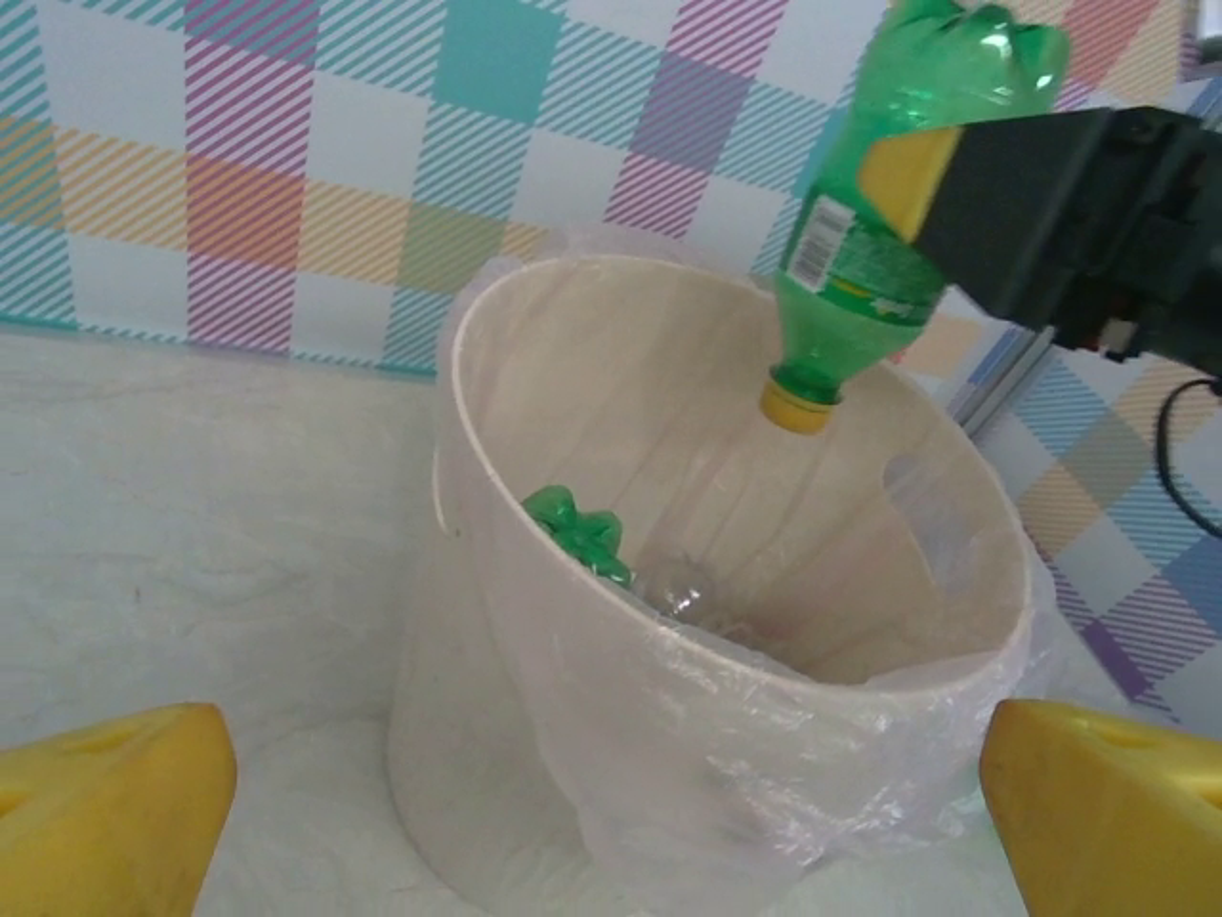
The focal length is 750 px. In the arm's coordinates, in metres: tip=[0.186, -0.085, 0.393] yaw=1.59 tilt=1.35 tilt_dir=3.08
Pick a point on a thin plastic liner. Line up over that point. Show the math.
Thin plastic liner: pixel (764, 784)
Where the gripper would land: below the image
Error right in the image ~ 0.086 m
Error up in the image ~ 0.059 m
Image right, in the arm's axes = (cos(yaw), sin(yaw)) = (cos(1.59), sin(1.59)) = (-0.019, 1.000)
Image up, in the arm's axes = (-sin(yaw), cos(yaw)) = (-1.000, -0.019)
Move = error right * image right + error up * image up = 0.086 * (-0.019, 1.000) + 0.059 * (-1.000, -0.019) = (-0.061, 0.085) m
Target = tip + move = (0.186, -0.085) + (-0.061, 0.085) = (0.125, 0.000) m
Distance to move = sqrt((-0.061)**2 + 0.085**2) = 0.105 m
Lined up before the move (within 0.02 m)? 0.105 >= 0.02, so no
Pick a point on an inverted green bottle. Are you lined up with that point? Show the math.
Inverted green bottle: pixel (869, 211)
Where the gripper would land: below the image
Error right in the image ~ 0.089 m
Error up in the image ~ 0.200 m
Image right, in the arm's axes = (cos(yaw), sin(yaw)) = (cos(1.59), sin(1.59)) = (-0.019, 1.000)
Image up, in the arm's axes = (-sin(yaw), cos(yaw)) = (-1.000, -0.019)
Move = error right * image right + error up * image up = 0.089 * (-0.019, 1.000) + 0.200 * (-1.000, -0.019) = (-0.202, 0.085) m
Target = tip + move = (0.186, -0.085) + (-0.202, 0.085) = (-0.016, 0.000) m
Distance to move = sqrt((-0.202)**2 + 0.085**2) = 0.219 m
Lined up (within 0.02 m)? 0.219 >= 0.02, so no
